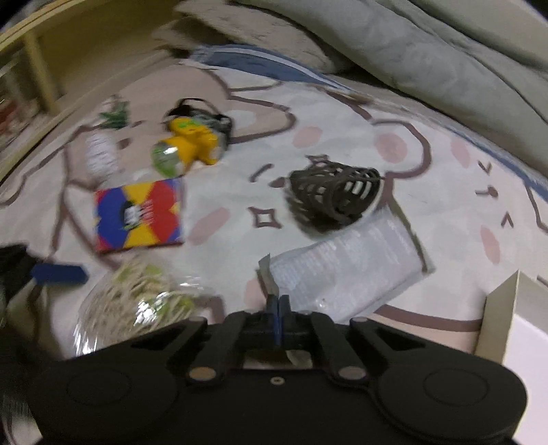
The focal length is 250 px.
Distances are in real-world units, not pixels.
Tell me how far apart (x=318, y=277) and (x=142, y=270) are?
13.2 cm

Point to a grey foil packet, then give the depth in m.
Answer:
(346, 267), 0.168 m

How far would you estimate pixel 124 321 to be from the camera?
15.7 cm

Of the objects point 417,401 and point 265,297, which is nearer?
point 417,401

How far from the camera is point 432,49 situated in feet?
1.146

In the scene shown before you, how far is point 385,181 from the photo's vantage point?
10.06 inches

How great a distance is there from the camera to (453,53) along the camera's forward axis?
33.8 cm

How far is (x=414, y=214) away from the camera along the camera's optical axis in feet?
0.757

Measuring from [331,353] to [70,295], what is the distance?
248 millimetres

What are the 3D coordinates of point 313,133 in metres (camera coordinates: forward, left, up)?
(0.304, -0.042, 0.133)

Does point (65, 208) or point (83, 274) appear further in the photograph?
point (65, 208)

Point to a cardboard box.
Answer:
(513, 321)

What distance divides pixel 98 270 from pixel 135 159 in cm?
16.1

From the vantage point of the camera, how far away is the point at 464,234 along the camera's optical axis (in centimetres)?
21.6

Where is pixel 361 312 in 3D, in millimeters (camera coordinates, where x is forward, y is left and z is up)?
(168, -58, -52)

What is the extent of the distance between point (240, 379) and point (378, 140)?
12.20 inches

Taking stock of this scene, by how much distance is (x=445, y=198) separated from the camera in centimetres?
23.8

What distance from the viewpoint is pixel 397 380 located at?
0.050 meters
